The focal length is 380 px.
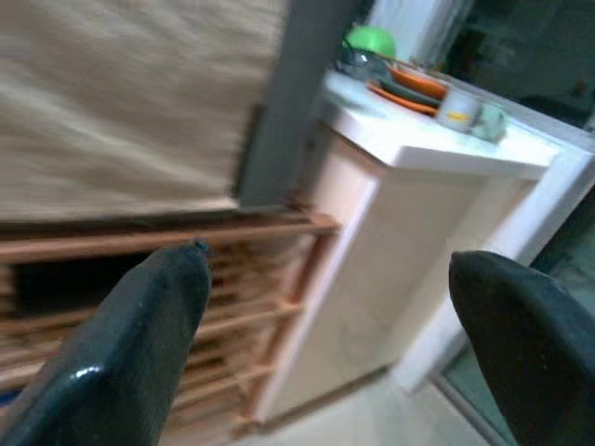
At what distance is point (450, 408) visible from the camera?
3.678ft

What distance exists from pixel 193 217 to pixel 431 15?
1.192 metres

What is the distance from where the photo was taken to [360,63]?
3.290ft

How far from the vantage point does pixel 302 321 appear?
750mm

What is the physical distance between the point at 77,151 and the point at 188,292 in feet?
1.043

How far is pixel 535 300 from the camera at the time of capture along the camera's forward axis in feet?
0.233

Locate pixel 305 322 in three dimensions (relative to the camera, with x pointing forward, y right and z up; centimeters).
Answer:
(74.3, 0.9, -19.7)

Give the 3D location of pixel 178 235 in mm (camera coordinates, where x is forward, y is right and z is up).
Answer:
(445, -143, -15)

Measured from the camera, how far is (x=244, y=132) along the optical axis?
1.349ft

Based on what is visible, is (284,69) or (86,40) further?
(284,69)

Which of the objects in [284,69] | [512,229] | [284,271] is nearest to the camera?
[284,69]

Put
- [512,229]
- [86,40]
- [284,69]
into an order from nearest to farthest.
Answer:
[86,40]
[284,69]
[512,229]

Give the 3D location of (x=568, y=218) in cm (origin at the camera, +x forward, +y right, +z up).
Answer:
(105.8, 75.3, 1.1)

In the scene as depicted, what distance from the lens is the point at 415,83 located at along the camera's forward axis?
887 mm

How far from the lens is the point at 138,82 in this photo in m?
0.329

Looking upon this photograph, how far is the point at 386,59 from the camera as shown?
1.021 m

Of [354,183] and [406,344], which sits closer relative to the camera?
[354,183]

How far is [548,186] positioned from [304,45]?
763 millimetres

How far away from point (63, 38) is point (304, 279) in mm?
526

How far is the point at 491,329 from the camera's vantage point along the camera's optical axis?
7.9 cm

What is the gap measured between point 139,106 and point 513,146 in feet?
2.758

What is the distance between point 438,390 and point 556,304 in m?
1.278

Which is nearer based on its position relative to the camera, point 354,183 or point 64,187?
point 64,187
